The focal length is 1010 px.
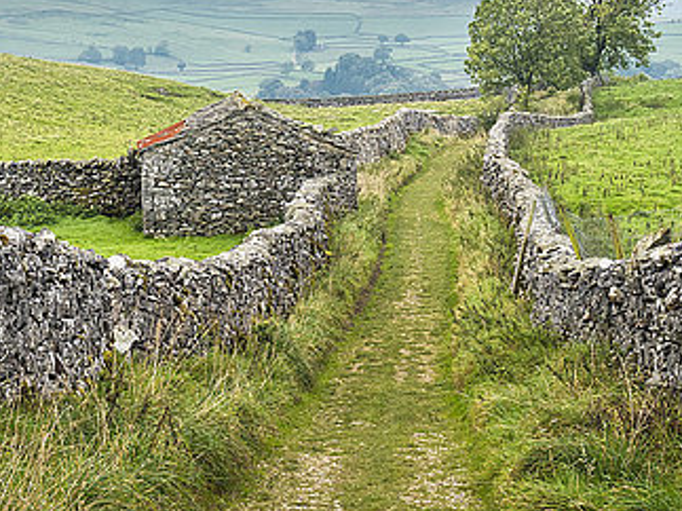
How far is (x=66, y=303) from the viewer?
9.66 meters

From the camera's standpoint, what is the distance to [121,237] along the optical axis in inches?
1033

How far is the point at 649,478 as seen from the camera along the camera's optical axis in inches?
291

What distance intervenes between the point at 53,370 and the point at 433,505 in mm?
3716

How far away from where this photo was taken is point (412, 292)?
19.9 m

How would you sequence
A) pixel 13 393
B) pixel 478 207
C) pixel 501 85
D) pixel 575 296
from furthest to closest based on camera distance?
pixel 501 85
pixel 478 207
pixel 575 296
pixel 13 393

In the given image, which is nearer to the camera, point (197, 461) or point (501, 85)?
point (197, 461)

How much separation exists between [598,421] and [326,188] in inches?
663

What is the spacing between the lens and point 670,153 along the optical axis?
31813 mm

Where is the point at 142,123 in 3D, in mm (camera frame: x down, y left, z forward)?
(-8284, 12430, 62265)

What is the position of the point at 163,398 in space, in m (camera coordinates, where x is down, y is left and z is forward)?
(1.30, 1.61, 9.06)

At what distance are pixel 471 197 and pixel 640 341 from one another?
18431 mm

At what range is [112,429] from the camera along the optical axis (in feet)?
27.6

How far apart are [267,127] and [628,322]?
17.8 m

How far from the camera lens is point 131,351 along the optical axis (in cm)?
1097

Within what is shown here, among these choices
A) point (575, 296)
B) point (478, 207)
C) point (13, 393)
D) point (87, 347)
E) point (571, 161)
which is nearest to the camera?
point (13, 393)

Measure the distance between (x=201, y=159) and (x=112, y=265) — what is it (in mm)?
16175

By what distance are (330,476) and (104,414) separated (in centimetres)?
275

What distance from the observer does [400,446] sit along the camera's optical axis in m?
11.1

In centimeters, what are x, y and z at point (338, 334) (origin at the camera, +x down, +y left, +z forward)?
(129, 4, 1648)

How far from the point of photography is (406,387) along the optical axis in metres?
13.7

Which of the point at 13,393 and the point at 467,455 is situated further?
the point at 467,455

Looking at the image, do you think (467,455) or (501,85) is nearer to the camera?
(467,455)
